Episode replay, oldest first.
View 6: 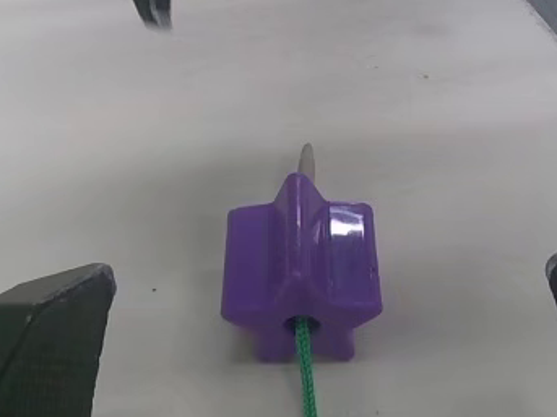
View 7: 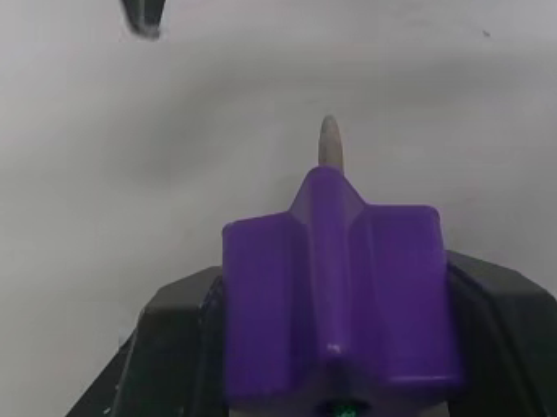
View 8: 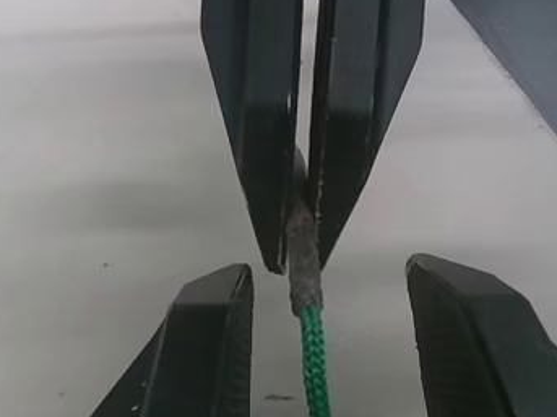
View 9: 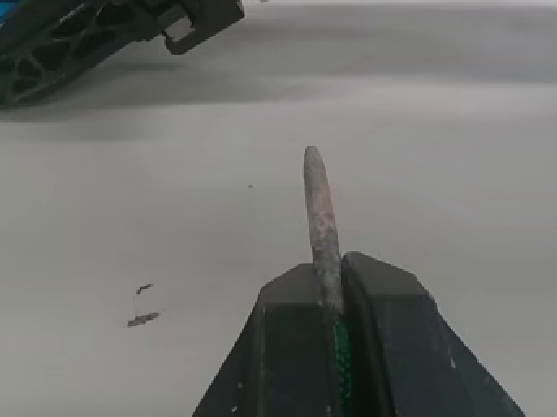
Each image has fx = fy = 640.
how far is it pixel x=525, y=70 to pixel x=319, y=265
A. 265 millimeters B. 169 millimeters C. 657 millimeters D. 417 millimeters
B
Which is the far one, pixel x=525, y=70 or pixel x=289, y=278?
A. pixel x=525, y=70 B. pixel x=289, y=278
A
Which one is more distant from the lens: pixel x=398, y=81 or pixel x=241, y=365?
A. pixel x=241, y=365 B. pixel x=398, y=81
B
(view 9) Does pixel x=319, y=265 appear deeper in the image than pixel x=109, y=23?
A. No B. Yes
A
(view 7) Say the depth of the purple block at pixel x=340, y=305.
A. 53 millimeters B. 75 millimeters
B
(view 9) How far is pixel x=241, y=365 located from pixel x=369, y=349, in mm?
15 millimeters
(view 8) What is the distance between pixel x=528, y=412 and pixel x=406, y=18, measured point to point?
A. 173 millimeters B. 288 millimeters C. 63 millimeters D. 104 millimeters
C
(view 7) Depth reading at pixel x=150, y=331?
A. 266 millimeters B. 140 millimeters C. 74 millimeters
C
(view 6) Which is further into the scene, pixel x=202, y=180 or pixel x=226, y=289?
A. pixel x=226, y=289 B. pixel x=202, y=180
B
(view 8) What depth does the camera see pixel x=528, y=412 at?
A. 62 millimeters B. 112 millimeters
A
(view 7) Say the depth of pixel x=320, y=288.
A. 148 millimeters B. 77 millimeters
B
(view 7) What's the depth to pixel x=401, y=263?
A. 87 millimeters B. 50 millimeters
A
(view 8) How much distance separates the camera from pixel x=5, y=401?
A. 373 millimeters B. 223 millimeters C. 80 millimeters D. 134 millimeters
D
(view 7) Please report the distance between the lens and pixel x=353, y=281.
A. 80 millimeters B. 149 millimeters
A
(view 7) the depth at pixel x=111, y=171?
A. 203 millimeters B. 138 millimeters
B
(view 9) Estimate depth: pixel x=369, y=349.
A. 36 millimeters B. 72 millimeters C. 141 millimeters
B
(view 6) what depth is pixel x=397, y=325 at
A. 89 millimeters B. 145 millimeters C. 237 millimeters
B
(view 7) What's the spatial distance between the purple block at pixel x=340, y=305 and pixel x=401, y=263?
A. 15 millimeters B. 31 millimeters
A
